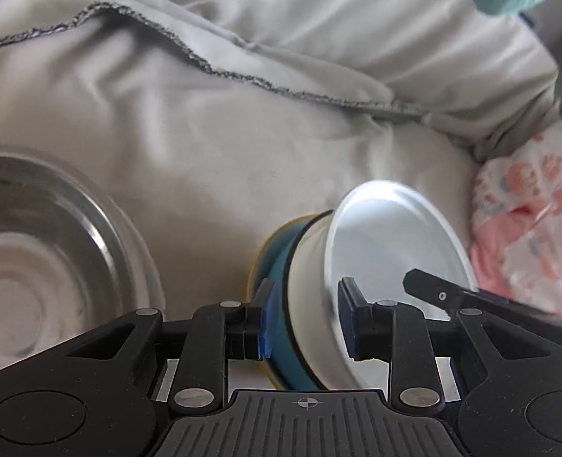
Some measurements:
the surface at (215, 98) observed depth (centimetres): 38
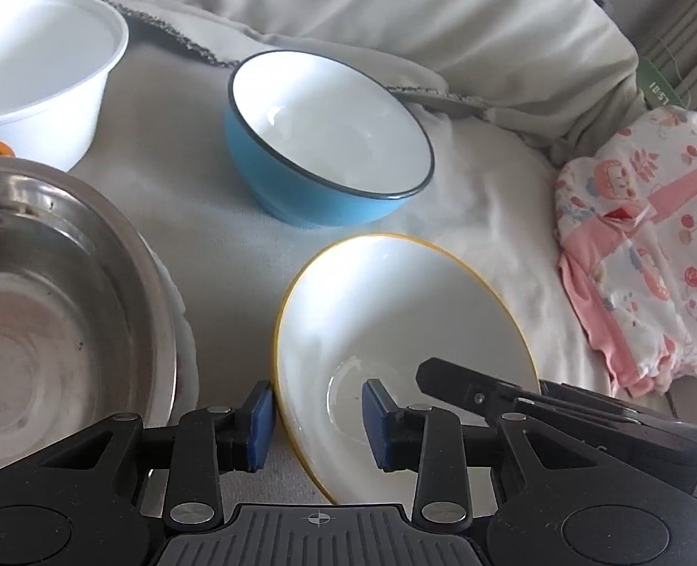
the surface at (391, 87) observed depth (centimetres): 41
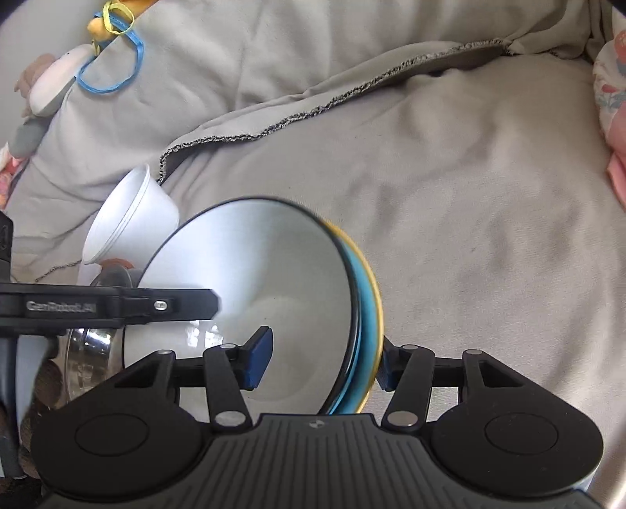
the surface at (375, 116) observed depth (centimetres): 29
